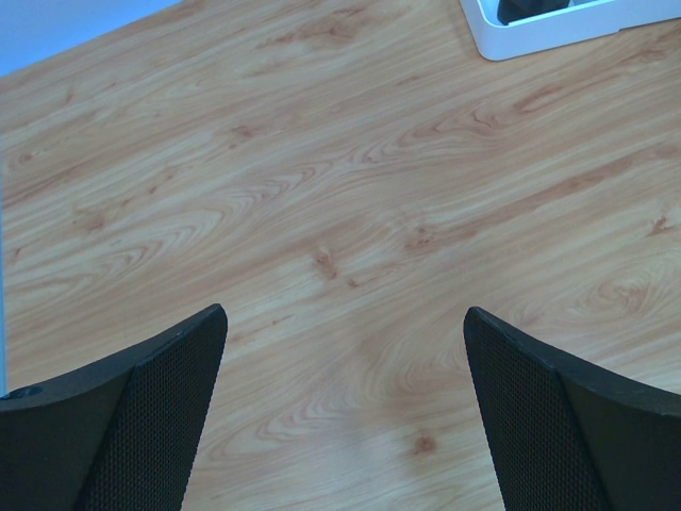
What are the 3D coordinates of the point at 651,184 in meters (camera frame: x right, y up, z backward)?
(0.262, 0.064, -0.354)

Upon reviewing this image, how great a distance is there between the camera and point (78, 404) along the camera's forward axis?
0.068 m

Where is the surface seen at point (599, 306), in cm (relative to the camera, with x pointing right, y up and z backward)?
(20.0, -3.8, -32.7)

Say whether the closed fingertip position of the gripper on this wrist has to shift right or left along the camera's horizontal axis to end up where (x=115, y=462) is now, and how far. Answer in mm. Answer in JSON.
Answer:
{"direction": "left", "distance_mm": 43}

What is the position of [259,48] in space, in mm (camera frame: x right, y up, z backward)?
(-104, 247, -484)

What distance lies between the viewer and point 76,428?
67mm

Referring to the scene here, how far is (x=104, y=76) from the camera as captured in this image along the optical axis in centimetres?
51.1

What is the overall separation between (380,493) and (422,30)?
1.491 feet

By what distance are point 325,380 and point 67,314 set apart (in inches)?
10.53

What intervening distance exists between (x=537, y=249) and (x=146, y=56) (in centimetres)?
50.4

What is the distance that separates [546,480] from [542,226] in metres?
0.307

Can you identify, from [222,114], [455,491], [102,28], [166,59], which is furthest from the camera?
[102,28]

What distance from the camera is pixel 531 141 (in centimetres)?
38.6

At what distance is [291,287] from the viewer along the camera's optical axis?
1.230ft

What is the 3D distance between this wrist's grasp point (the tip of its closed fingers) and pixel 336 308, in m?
0.214

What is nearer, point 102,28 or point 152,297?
point 152,297

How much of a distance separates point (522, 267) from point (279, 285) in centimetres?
21.2

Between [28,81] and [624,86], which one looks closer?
[624,86]

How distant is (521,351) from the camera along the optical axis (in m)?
0.100

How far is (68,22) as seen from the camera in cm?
53.2

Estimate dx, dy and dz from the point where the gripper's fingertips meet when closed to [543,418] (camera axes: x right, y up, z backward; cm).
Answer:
(4.3, -1.4, 6.0)

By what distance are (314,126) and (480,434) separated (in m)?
0.326

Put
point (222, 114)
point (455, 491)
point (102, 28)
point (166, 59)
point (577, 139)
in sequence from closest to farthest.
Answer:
point (455, 491)
point (577, 139)
point (222, 114)
point (166, 59)
point (102, 28)

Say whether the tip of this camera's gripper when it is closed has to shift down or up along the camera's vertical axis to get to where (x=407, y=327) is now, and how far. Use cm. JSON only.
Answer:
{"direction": "down", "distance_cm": 3.7}

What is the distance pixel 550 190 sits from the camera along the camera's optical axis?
36.7 cm

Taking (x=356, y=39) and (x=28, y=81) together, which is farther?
(x=28, y=81)

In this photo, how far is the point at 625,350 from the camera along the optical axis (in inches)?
12.34
